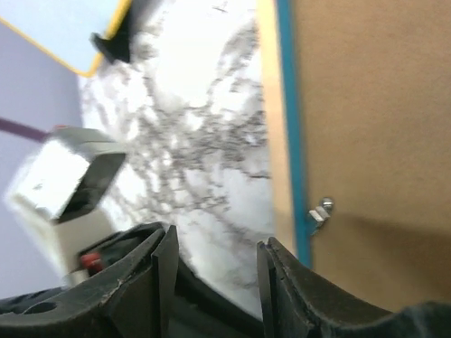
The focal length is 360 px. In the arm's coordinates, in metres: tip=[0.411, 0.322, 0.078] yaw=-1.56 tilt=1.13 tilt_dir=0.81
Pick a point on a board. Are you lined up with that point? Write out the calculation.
Board: at (57, 15)
Going straight down, the gripper lands at: (297, 228)
Error right in the picture: about -0.279 m
Error up in the picture: about 0.165 m
Picture right, in the arm's axes = (cos(yaw), sin(yaw)) = (cos(-1.56), sin(-1.56)) = (0.011, -1.000)
Picture up, in the arm's axes = (-sin(yaw), cos(yaw)) = (1.000, 0.011)
Move = error right * picture right + error up * picture up = -0.279 * (0.011, -1.000) + 0.165 * (1.000, 0.011) = (0.162, 0.281) m
Goal = tip + move = (0.411, 0.322) + (0.162, 0.281) = (0.573, 0.603) m
Distance to move = sqrt(0.162^2 + 0.281^2) = 0.324 m
Lined up (within 0.02 m)? 0.324 >= 0.02, so no
